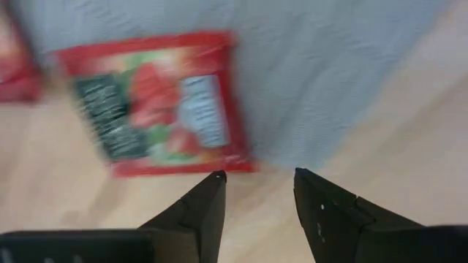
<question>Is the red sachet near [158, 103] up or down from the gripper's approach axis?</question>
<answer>Move the gripper up.</answer>
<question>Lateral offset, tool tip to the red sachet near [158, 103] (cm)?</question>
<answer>I'd say 4.6 centimeters to the left.</answer>
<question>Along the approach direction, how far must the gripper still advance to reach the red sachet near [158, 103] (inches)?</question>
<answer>Roughly 0.4 inches ahead of the tips.</answer>
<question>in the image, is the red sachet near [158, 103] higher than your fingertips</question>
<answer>Yes.</answer>
